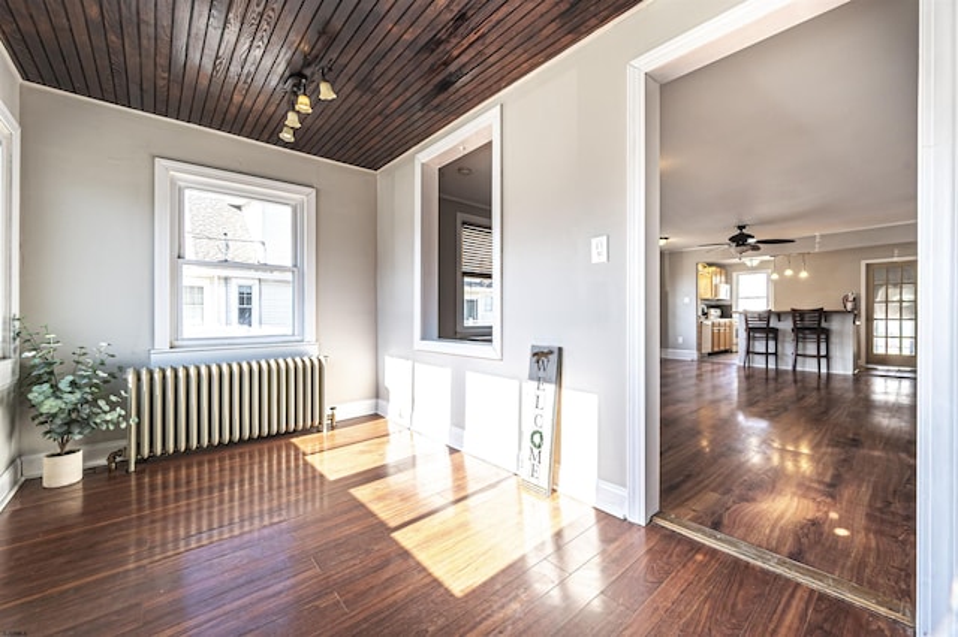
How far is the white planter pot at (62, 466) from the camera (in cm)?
252.5
